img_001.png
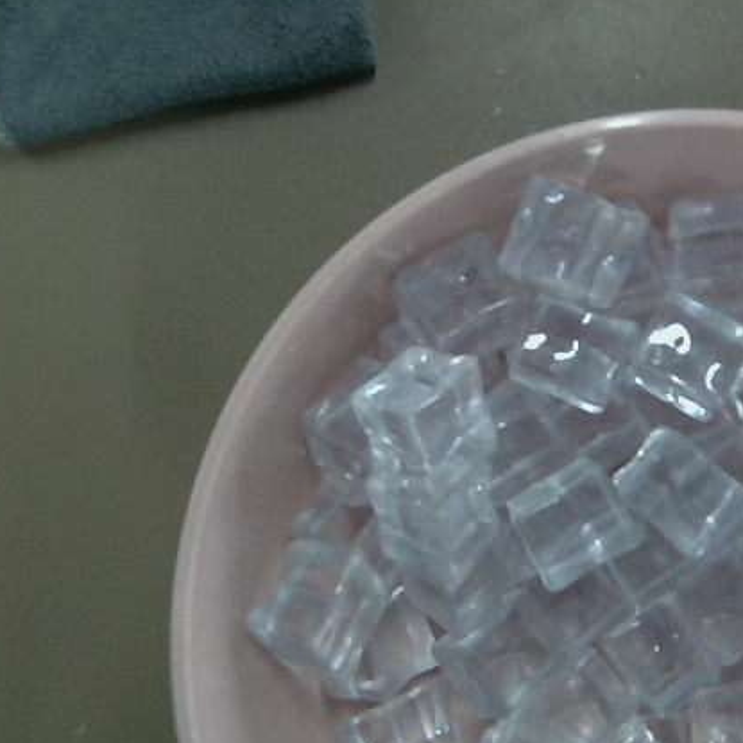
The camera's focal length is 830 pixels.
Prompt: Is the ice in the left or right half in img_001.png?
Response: Right.

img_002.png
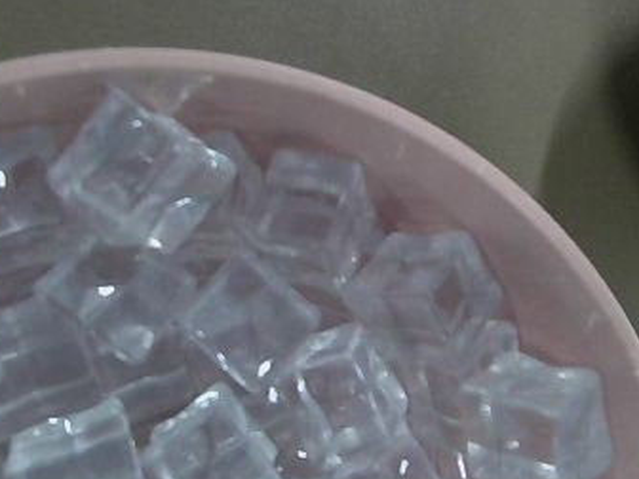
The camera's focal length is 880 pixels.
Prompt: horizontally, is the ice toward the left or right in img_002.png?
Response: Left.

